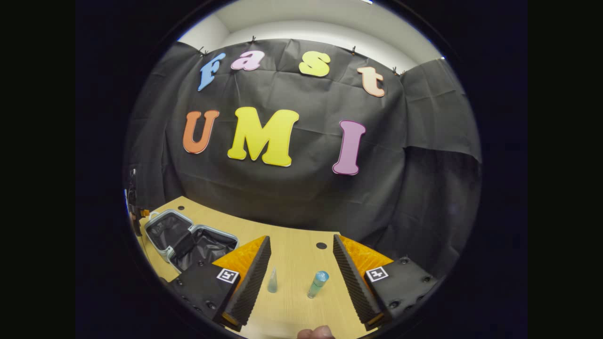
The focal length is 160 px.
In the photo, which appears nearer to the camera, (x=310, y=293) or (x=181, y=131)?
(x=310, y=293)

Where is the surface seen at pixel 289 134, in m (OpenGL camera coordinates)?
(-0.045, 0.300, -0.796)

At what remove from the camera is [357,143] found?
0.80 meters

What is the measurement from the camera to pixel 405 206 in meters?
0.85

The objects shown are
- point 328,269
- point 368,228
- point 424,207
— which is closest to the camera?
point 328,269

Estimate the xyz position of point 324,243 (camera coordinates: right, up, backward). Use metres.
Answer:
(0.134, -0.353, -0.738)

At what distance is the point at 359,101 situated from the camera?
30.25 inches

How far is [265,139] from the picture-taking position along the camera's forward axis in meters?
0.80

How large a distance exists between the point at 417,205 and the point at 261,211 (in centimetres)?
98.1

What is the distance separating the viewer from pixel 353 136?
0.79 metres

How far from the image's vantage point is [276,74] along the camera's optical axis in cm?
72.2

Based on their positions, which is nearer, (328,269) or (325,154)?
(328,269)

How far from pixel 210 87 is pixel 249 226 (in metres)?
1.06

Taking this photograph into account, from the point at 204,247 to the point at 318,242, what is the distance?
1.819 feet

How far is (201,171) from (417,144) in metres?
1.40

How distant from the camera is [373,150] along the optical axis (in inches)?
32.69

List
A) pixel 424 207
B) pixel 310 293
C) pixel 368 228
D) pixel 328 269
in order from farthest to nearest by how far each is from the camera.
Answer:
pixel 368 228, pixel 424 207, pixel 328 269, pixel 310 293

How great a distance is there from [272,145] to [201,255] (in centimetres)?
69.8

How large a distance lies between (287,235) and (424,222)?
83.1 centimetres

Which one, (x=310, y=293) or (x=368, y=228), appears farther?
(x=368, y=228)

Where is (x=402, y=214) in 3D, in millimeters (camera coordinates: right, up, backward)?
(706, -239, -858)

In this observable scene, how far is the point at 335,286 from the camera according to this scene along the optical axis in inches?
16.71

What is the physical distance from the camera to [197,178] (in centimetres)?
85.0
